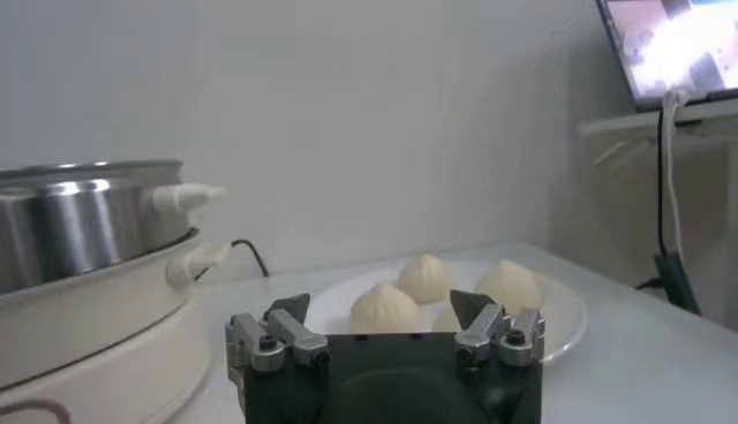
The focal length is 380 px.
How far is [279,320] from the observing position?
16.5cm

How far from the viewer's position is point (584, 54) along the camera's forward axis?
768mm

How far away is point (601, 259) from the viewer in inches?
32.83

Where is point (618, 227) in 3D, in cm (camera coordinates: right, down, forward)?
(54.4, 1.9, 83.0)

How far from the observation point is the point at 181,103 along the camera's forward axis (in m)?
0.679

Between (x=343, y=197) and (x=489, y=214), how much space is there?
0.996 ft

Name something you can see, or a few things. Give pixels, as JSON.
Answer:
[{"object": "baozi", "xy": [386, 308]}]

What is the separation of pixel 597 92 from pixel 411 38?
0.407m

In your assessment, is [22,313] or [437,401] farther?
[22,313]

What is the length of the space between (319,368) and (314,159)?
612 mm

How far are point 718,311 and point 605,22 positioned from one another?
1.869ft

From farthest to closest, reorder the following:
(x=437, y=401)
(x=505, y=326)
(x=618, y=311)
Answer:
(x=618, y=311)
(x=505, y=326)
(x=437, y=401)

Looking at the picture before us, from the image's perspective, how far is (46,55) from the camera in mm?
638

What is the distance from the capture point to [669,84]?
0.663m

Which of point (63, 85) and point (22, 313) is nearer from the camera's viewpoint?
point (22, 313)

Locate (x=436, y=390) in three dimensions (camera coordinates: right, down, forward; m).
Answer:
(0.021, 0.055, 0.122)

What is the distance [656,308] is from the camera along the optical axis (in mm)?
437

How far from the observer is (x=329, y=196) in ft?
2.414
